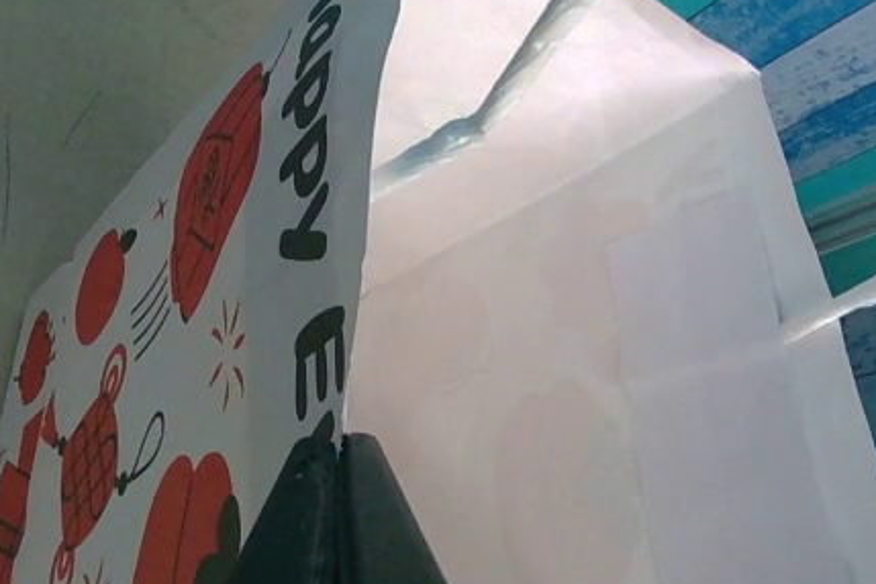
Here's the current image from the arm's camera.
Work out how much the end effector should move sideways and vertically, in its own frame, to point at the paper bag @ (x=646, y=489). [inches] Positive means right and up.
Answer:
2.9, -2.8
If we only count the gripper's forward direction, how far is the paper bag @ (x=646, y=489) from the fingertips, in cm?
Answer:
6.6
